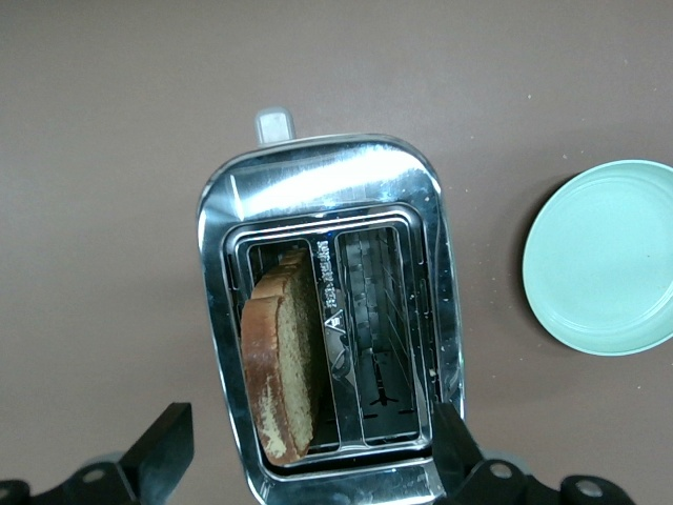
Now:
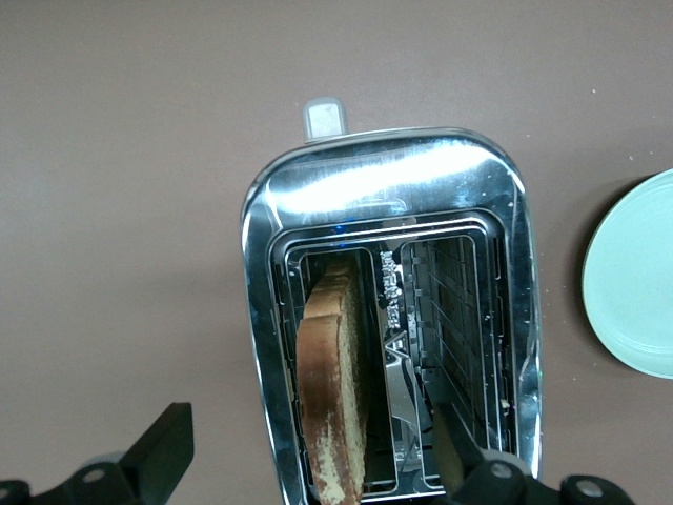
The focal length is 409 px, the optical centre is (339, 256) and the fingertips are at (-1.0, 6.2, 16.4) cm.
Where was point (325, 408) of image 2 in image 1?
[264, 372]
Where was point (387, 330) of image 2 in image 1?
[326, 310]
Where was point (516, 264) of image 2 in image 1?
[434, 250]
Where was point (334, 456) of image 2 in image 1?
[274, 413]
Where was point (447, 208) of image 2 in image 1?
[373, 203]
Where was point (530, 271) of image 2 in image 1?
[447, 256]
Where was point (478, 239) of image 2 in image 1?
[401, 229]
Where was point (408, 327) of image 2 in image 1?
[355, 311]
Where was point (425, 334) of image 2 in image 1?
[375, 318]
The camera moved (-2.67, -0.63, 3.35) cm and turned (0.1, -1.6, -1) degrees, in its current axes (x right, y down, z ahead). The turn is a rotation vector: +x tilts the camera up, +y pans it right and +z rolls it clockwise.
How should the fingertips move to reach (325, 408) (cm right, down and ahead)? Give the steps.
In image 1: (264, 372)
Lens distortion: small
With the camera's turn undone = (264, 372) rotated by (-0.1, 1.6, 1) degrees = (274, 371)
Shift in x = 274 - 325 = -51 px
Pixels from centre = 274 - 339 = -65 px
Depth = (focal length · move right - pixels from centre · move ahead) / shift = (409 · (-2.67) - (-65) · 3.35) / (-51) = (-1092.03 - (-217.75)) / (-51) = -874.28 / (-51) = 17.1 cm
Right of the camera = (x - centre x) · depth / focal length = (325 - 339) · 17.1 / 409 = -0.6 cm
Down from the camera = (y - centre y) · depth / focal length = (408 - 256) · 17.1 / 409 = 6.4 cm
Offset = (right, down, depth) - fingertips = (-0.6, 6.4, 17.1) - (-1.0, 6.2, 16.4) = (0.4, 0.2, 0.7) cm
Between the fingers? maybe
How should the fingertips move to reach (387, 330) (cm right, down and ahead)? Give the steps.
In image 1: (326, 310)
Lens distortion: small
With the camera's turn undone = (326, 310) rotated by (-0.1, 1.6, 1) degrees = (336, 311)
Shift in x = 336 - 387 = -51 px
Pixels from centre = 336 - 339 = -3 px
Depth = (focal length · move right - pixels from centre · move ahead) / shift = (409 · (-2.67) - (-3) · 3.35) / (-51) = (-1092.03 - (-10.05)) / (-51) = -1081.98 / (-51) = 21.2 cm
Right of the camera = (x - centre x) · depth / focal length = (387 - 339) · 21.2 / 409 = 2.5 cm
Down from the camera = (y - centre y) · depth / focal length = (330 - 256) · 21.2 / 409 = 3.8 cm
Offset = (right, down, depth) - fingertips = (2.5, 3.8, 21.2) - (-1.0, 6.2, 16.4) = (3.5, -2.4, 4.8) cm
Between the fingers? no
